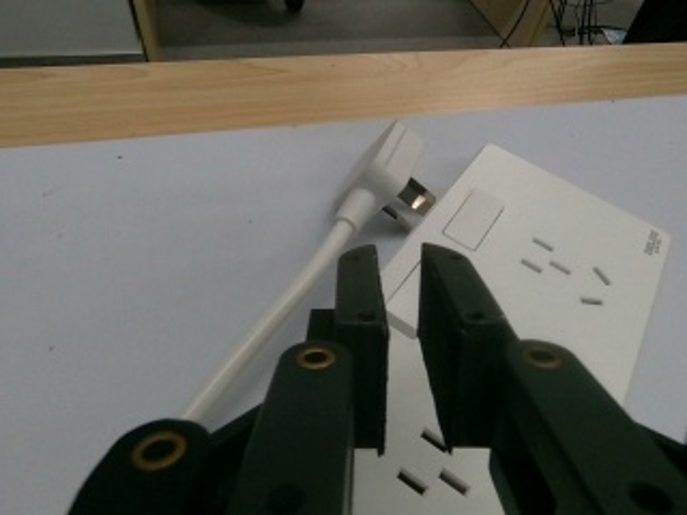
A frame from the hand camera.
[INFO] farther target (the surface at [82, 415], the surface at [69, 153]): The surface at [69, 153]
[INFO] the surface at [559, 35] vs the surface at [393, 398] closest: The surface at [393, 398]
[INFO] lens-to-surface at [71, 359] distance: 153 mm
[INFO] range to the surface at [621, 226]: 185 mm
